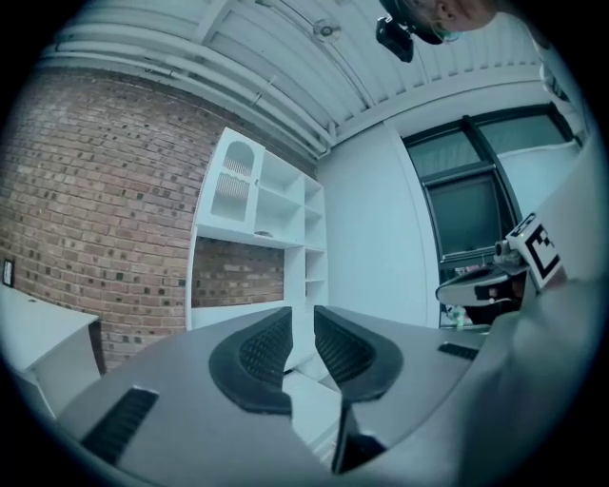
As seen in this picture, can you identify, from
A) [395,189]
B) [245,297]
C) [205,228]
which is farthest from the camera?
[395,189]

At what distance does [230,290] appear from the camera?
34.39 inches

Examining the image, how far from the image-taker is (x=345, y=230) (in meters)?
1.43

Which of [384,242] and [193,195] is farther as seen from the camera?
[384,242]

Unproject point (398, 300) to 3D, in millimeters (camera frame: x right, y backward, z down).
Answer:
(763, -993, 487)

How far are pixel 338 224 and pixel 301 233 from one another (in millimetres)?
610

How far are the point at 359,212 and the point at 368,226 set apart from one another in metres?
0.18

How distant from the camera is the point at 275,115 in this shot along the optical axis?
1.09 meters

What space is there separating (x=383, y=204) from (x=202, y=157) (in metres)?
1.54

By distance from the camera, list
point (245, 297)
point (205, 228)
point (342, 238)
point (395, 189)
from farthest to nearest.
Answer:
1. point (342, 238)
2. point (395, 189)
3. point (245, 297)
4. point (205, 228)

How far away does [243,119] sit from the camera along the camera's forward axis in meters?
1.10

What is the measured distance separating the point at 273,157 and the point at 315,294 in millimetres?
1159

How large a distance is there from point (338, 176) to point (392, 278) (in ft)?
4.14

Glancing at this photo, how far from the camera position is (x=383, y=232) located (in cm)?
118.0

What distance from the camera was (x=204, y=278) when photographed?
766mm

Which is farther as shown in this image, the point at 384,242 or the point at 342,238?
the point at 342,238

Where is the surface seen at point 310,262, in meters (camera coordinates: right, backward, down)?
(0.061, -1.310, 0.211)

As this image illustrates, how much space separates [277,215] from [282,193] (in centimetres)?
21.6

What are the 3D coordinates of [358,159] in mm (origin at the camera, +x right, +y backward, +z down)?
(620, -1461, -930)

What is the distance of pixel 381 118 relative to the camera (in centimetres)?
122.0

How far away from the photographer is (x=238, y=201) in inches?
28.79

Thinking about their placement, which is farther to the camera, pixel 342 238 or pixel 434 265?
pixel 342 238

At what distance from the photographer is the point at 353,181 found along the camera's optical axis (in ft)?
4.81
